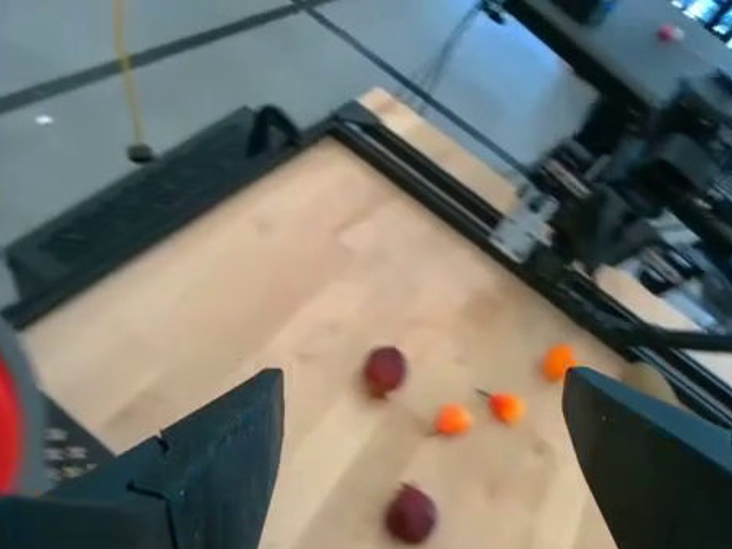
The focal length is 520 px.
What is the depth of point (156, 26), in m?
2.17
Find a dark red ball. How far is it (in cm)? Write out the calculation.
Pixel: (411, 515)
Edges: (400, 539), (423, 493)
Size in the image = √((423 − 400)² + (539 − 493)²) = 51 px
Actual size ≈ 4.3 cm
Distance = focal length × actual size ÷ size in the image = 520 × 4.3 ÷ 51 = 43.8 cm
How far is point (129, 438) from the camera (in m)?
0.44
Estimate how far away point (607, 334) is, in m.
0.72
